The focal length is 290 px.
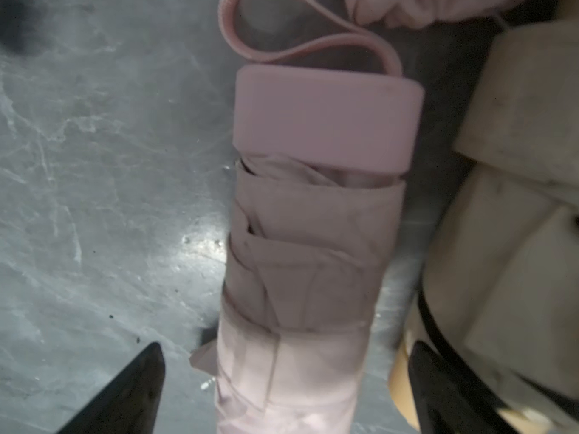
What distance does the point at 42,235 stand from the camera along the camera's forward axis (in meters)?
0.131

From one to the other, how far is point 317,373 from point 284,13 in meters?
0.109

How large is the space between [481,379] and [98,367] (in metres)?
0.181

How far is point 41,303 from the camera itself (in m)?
0.147

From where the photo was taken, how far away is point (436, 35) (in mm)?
90

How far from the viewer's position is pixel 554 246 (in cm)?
6.8

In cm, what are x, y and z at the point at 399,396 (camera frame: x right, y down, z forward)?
(4.5, 6.8, 12.4)

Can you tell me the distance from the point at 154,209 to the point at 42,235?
0.198ft

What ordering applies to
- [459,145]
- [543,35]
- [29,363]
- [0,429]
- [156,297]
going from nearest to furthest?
[543,35] < [459,145] < [156,297] < [29,363] < [0,429]

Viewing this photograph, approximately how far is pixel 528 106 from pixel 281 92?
0.060 metres

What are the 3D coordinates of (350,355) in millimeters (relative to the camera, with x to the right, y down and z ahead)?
(19, 41, 94)

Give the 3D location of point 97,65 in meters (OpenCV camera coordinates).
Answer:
(-0.072, -0.053, 0.100)

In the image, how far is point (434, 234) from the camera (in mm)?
116

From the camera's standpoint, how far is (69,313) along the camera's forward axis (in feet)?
0.484

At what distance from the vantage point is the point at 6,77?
0.104 metres

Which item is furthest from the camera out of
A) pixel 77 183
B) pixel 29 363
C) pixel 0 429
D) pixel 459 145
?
pixel 0 429

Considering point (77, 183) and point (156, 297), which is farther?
point (156, 297)

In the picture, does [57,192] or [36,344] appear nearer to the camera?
[57,192]

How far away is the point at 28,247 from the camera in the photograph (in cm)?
13.4

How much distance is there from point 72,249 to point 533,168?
0.175 meters

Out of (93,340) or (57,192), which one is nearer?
(57,192)

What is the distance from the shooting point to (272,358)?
0.092 m

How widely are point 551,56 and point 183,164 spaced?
0.371 ft
